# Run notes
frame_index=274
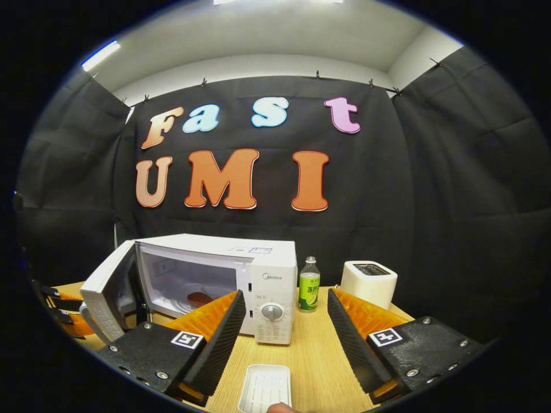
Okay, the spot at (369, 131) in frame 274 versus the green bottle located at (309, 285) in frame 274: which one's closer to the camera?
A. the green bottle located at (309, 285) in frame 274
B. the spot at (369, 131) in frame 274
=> A.
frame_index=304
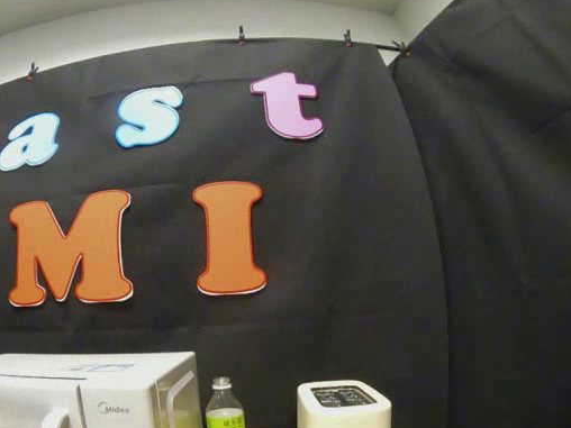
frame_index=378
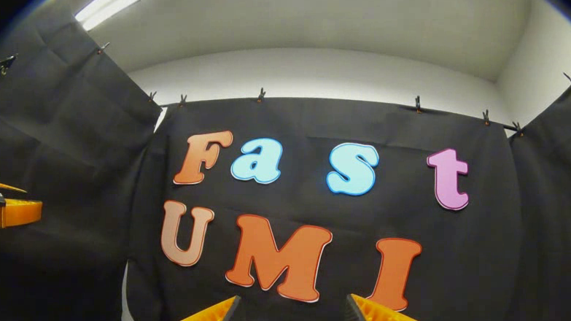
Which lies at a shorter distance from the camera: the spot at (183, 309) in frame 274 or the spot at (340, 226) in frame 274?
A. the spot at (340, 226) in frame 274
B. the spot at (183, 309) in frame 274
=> B.
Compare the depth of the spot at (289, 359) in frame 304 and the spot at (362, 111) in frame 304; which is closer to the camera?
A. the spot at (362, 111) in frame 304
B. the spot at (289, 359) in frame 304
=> B.
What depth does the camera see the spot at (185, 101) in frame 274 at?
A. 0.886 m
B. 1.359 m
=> A.
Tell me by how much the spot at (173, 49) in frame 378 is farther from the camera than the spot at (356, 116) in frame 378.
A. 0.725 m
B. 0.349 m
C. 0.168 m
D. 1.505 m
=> D.
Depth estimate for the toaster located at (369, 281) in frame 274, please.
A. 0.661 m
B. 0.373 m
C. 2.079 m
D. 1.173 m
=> B.
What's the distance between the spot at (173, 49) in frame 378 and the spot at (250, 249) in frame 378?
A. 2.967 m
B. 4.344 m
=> A.
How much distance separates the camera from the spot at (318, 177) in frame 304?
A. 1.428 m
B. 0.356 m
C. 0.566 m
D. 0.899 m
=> D.
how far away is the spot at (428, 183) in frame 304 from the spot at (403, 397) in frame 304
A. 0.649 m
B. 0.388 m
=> A.
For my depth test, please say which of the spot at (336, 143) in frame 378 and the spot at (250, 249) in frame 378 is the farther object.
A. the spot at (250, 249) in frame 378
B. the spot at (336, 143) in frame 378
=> B.
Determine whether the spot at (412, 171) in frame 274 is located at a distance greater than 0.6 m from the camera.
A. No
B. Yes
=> B.
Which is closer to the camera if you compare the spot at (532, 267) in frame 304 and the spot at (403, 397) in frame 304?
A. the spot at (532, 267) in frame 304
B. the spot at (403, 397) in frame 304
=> A.
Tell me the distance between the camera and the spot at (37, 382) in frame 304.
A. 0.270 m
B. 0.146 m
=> A.
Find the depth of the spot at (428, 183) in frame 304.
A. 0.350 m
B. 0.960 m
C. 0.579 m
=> B.
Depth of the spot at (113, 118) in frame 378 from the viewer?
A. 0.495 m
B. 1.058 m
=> B.
